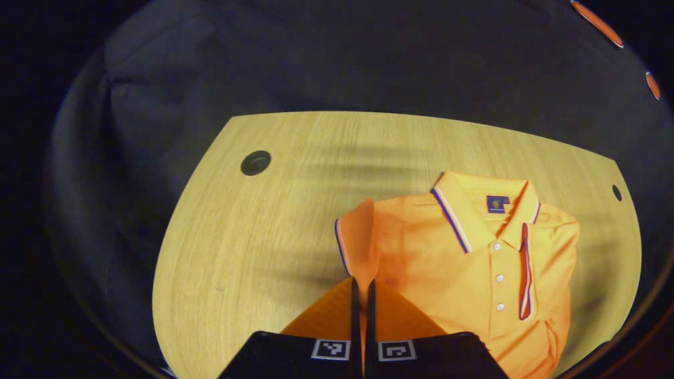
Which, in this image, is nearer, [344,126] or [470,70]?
[470,70]

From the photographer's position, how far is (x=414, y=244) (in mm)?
229

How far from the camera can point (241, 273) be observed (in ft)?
0.792

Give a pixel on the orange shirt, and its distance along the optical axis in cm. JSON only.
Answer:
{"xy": [484, 281], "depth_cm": 18.3}

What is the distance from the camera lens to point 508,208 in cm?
22.7

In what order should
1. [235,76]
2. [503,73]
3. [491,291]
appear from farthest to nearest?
1. [235,76]
2. [503,73]
3. [491,291]

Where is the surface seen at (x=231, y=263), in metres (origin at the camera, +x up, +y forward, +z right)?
(-0.111, 0.251, -0.148)

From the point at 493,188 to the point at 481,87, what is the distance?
0.201 m

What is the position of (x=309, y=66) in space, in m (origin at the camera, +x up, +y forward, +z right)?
(0.247, 0.320, -0.056)

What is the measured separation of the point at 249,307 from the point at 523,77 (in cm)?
55.8

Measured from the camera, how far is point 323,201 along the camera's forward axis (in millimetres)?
287

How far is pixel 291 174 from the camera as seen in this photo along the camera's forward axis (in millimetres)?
323

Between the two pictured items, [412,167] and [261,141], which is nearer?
[412,167]

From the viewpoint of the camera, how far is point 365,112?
0.383m

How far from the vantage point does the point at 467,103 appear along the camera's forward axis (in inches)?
12.03

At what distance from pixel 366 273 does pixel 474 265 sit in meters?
0.157

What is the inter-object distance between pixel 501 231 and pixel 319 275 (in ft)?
0.781

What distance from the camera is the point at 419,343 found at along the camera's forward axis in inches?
2.31
